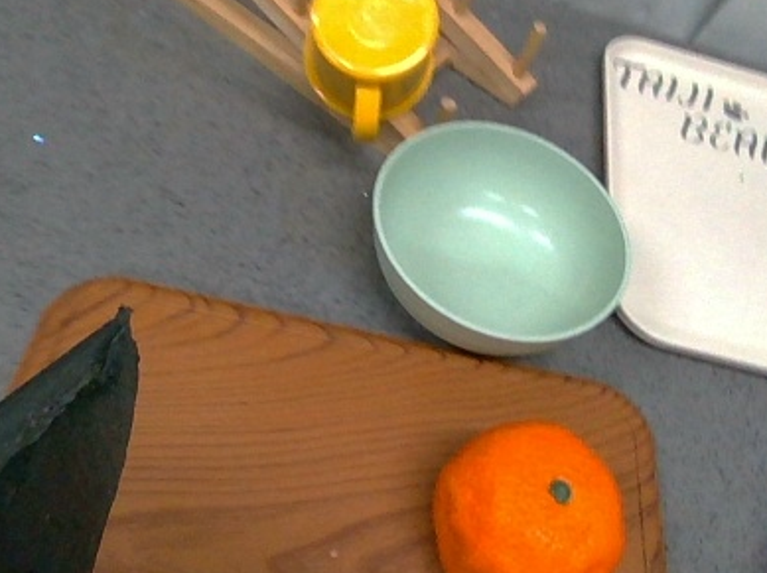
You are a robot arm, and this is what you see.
Question: The wooden board at 265,542 stays where it is. Does the orange at 529,503 need to be moved left or right to reach it? Return JSON.
Answer: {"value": "left"}

Question: Which vertical direction in the image should the gripper move in to line up with the wooden board at 265,542? Return JSON.
Answer: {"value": "down"}

